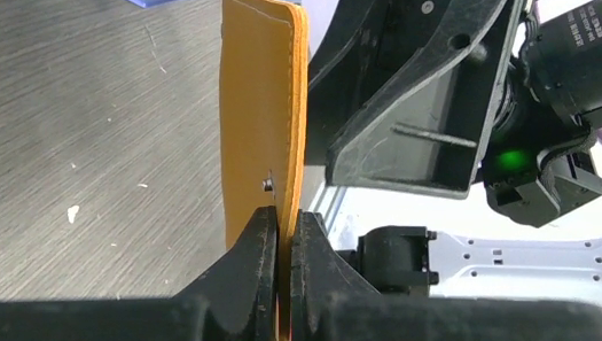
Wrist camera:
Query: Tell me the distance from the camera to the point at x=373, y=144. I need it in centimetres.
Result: 17.7 cm
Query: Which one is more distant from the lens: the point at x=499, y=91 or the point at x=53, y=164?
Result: the point at x=53, y=164
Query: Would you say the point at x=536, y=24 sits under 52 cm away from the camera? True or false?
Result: true
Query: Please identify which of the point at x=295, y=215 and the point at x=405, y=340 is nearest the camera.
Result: the point at x=405, y=340
